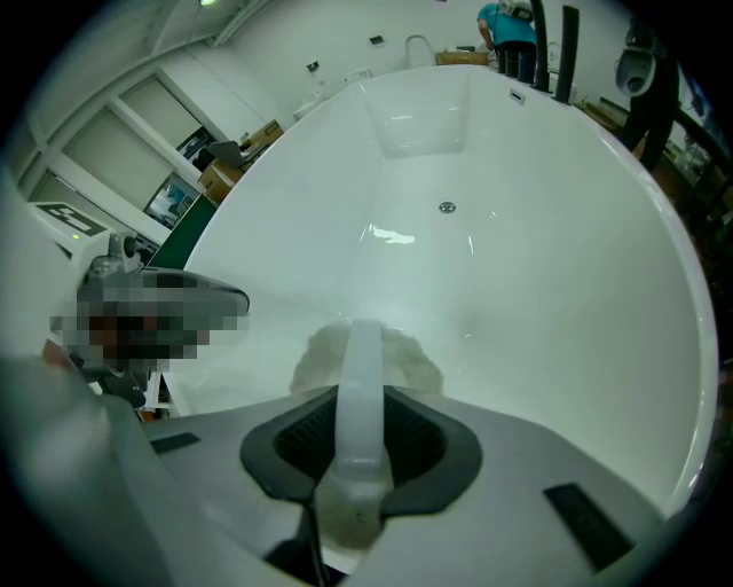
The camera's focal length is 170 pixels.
**Question:** Is the surface at x=265, y=297 more than 30 centimeters from where the picture was taken?
**Answer:** Yes

**Question:** What is the true 3D distance from the surface at x=314, y=177 to the surface at x=465, y=272? Roughly is fine.
**Answer:** I get 58 centimeters.

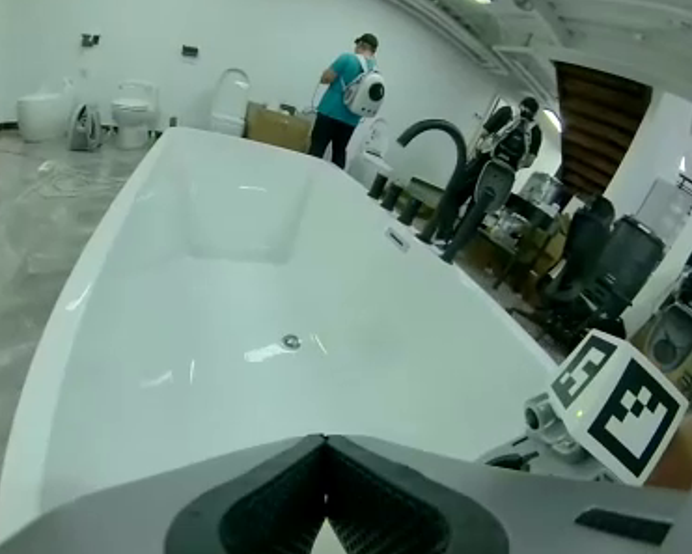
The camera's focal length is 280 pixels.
**Question:** Is the tub seen at x=228, y=293 more than 200 centimeters from where the picture was taken?
**Answer:** No

**Question:** What is the true 3D distance from the tub seen at x=228, y=293 to the surface at x=217, y=258? Roughly is fine.
**Answer:** I get 23 centimeters.

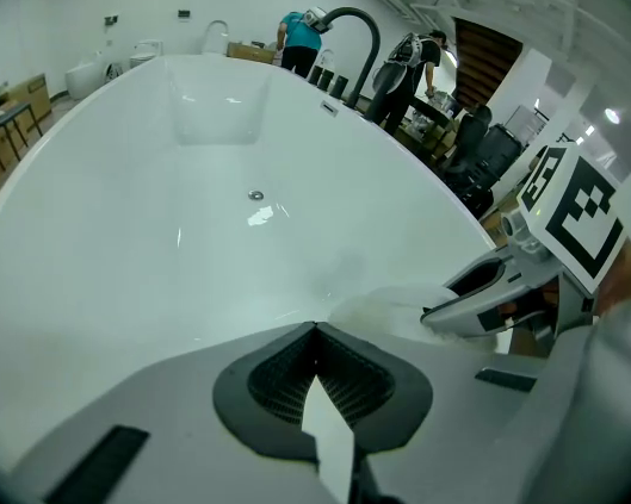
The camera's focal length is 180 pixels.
**Question:** Is the surface at x=325, y=279 more than 30 centimeters from where the picture was taken?
**Answer:** Yes

**Question:** What is the true 3D distance from the surface at x=227, y=305 to the surface at x=326, y=103? Roughly is fine.
**Answer:** I get 74 centimeters.

